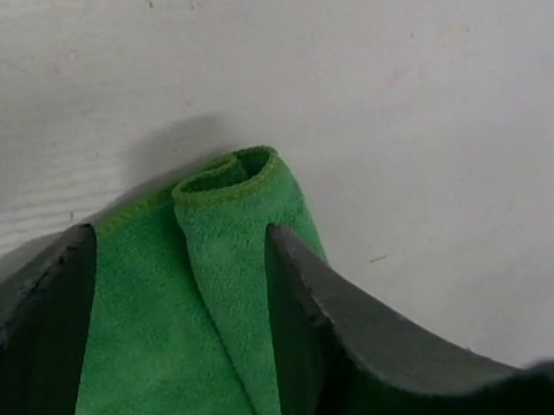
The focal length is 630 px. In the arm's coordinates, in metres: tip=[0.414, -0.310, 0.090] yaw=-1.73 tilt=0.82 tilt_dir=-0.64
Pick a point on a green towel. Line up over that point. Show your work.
Green towel: pixel (179, 409)
Going straight down, the gripper lands at: (88, 172)
Error right in the image ≈ 0.031 m
Error up in the image ≈ -0.093 m
Image right, in the arm's axes = (cos(yaw), sin(yaw)) = (cos(-1.73), sin(-1.73)) = (-0.159, -0.987)
Image up, in the arm's axes = (-sin(yaw), cos(yaw)) = (0.987, -0.159)
Move = error right × image right + error up × image up = 0.031 × (-0.159, -0.987) + (-0.093) × (0.987, -0.159) = (-0.097, -0.016) m
New position = tip + move = (0.414, -0.310) + (-0.097, -0.016) = (0.317, -0.326) m
Distance to move = √((-0.097)² + (-0.016)²) = 0.098 m
Already lined up (within 0.02 m)? 0.098 ≥ 0.02, so no
